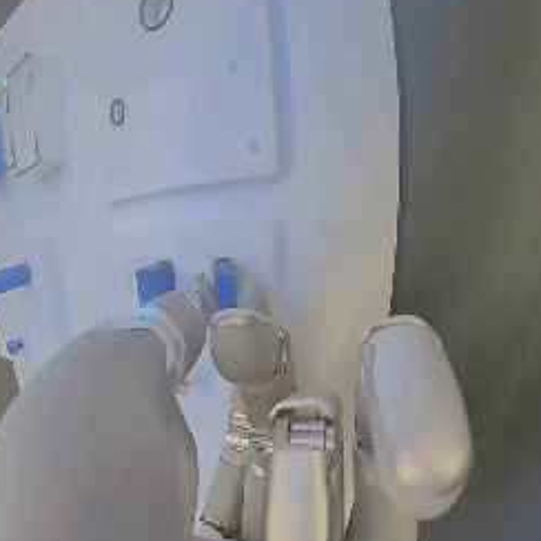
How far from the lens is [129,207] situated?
167mm

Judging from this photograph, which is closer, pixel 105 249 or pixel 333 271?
pixel 333 271

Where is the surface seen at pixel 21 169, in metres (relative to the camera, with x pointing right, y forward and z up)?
(-0.176, 0.171, 0.072)

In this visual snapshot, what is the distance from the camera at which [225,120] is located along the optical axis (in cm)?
13.6

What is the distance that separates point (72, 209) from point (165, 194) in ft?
0.281

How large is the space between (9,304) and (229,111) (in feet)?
0.858

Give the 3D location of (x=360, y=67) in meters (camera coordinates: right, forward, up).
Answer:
(0.040, 0.123, 0.070)

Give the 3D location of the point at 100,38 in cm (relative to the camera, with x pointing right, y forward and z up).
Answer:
(-9.4, 15.4, 12.2)

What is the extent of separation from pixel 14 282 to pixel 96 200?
10.1cm

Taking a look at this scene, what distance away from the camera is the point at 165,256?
0.157 meters

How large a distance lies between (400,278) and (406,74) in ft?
0.236

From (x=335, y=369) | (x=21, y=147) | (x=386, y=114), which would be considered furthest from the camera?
(x=21, y=147)

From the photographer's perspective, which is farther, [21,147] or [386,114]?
[21,147]

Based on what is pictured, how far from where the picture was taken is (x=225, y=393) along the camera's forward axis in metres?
0.168

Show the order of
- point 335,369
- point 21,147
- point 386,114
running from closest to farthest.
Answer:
point 386,114 < point 335,369 < point 21,147

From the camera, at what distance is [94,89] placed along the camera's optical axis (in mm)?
160

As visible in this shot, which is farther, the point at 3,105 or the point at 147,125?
the point at 3,105

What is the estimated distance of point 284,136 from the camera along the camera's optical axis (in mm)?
135

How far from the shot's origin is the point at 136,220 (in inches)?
6.52

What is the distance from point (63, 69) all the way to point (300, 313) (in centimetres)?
20.6

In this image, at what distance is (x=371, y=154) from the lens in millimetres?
127

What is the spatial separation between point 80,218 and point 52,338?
0.304 ft

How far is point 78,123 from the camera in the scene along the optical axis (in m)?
0.169
